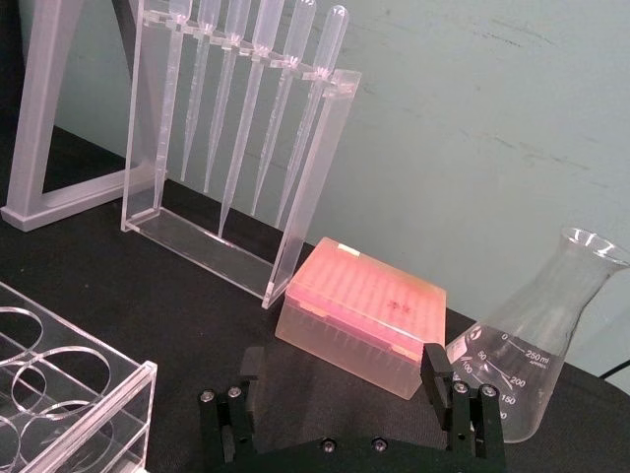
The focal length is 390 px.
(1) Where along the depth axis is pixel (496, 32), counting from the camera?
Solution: 54.7 centimetres
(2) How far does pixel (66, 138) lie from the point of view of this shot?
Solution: 47.3 centimetres
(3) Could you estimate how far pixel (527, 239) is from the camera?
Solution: 65.3 centimetres
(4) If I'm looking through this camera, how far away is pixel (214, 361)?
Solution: 26.1 centimetres
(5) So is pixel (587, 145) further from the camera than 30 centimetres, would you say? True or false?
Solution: True
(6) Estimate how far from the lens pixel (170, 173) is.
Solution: 81.9 centimetres
